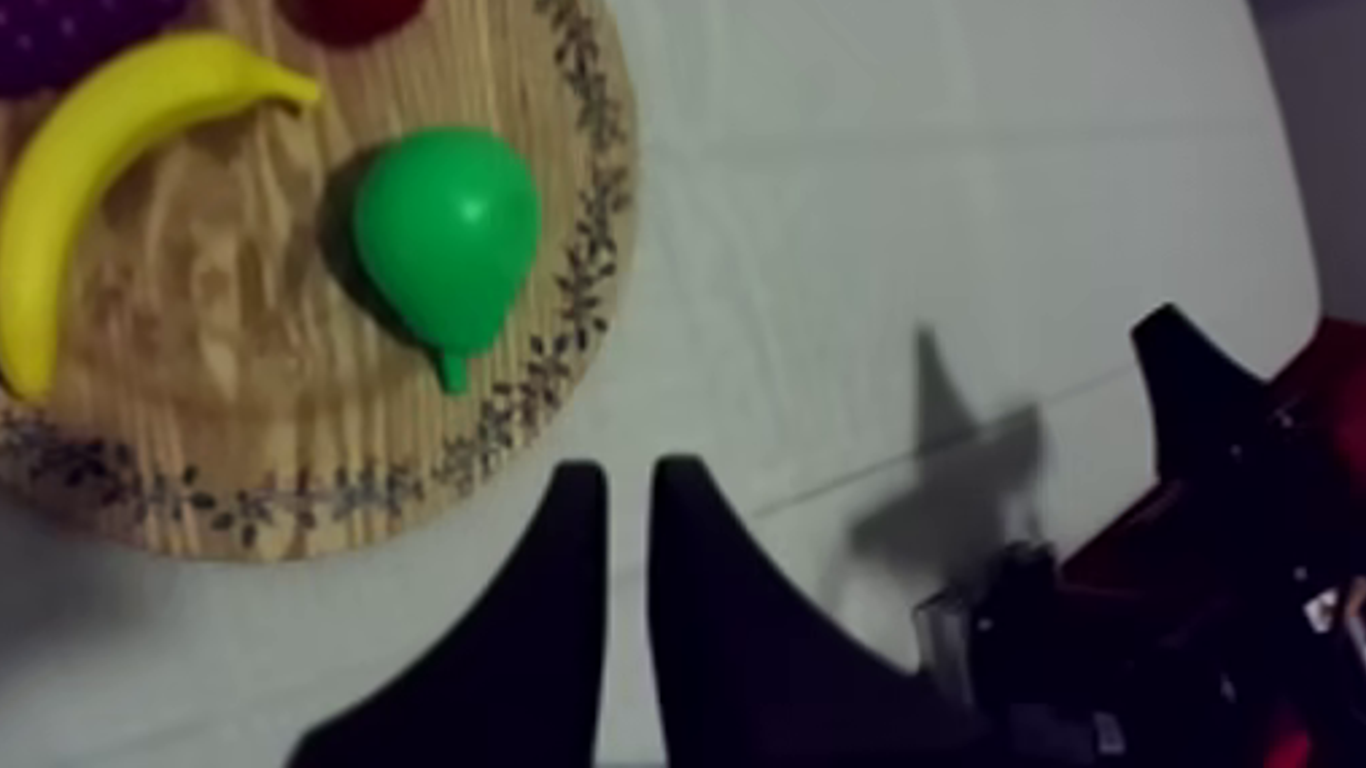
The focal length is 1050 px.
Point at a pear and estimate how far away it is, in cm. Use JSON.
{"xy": [451, 203], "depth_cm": 35.8}
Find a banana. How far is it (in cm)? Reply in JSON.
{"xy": [187, 79], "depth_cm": 33.7}
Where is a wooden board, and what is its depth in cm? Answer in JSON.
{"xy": [249, 435], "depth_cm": 35.8}
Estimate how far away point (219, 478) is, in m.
0.35
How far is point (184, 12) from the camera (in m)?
0.37
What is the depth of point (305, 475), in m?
0.37
